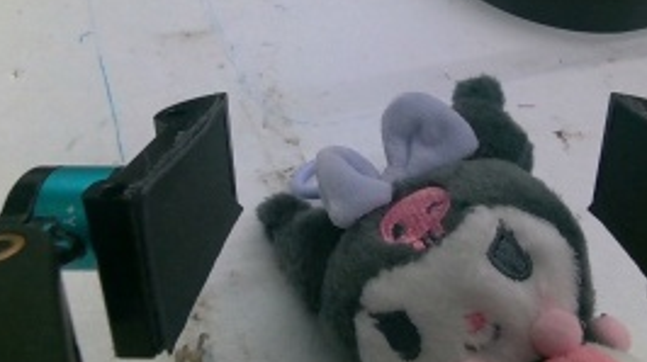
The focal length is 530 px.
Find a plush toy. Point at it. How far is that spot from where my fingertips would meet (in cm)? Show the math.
Where the fingertips would meet: at (414, 156), depth ≈ 11.4 cm
Plush toy: at (431, 256), depth ≈ 12.1 cm
Ahead = object depth − fingertip depth = 12.1 − 11.4 = 0.7 cm
Right of the fingertips ≈ 0.4 cm
Down from the fingertips ≈ 2.3 cm
Straight-line distance = √(ahead² + right² + down²) = √(0.7² + 0.4² + 2.3²) = 2.4 cm
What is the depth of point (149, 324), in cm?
7.4
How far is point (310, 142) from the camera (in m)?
0.211
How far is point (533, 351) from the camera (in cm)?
11.1
